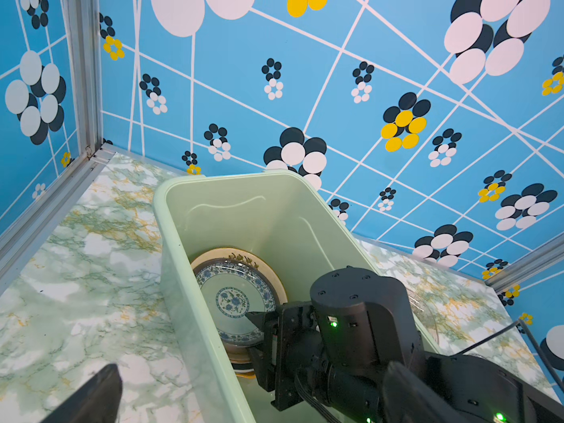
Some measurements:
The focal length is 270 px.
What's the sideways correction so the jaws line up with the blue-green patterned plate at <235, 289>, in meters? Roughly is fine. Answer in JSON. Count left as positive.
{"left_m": 0.02}

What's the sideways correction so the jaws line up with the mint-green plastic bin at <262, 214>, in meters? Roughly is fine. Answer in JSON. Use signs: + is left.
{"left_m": -0.03}

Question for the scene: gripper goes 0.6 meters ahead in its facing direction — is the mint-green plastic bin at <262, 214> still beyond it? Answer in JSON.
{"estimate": false}

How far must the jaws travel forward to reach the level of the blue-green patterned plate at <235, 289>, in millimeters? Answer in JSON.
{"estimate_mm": 289}

